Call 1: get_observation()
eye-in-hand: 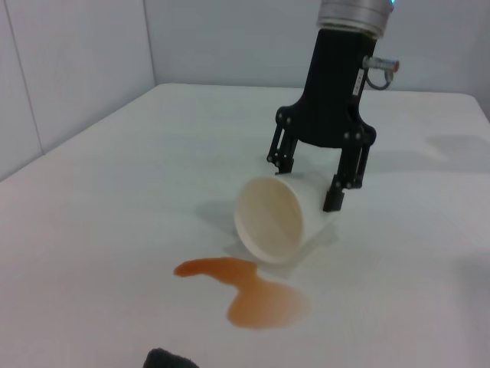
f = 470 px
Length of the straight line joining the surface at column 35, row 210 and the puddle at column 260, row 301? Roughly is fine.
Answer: approximately 28 cm
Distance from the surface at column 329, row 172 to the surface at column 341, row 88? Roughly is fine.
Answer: approximately 20 cm
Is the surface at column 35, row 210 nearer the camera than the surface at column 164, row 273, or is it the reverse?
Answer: the surface at column 164, row 273
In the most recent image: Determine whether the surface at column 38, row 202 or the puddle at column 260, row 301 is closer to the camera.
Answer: the puddle at column 260, row 301
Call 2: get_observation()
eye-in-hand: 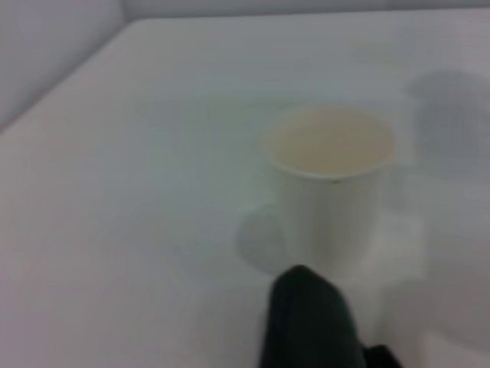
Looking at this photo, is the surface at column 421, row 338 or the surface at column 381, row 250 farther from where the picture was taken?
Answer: the surface at column 381, row 250
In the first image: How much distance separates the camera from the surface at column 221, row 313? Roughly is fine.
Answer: approximately 35 cm
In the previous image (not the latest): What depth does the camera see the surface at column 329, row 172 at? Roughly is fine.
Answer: approximately 56 cm
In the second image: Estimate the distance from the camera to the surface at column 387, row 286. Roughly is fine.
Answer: approximately 27 cm
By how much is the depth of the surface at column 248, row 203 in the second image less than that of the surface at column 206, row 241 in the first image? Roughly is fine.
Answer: 9 cm
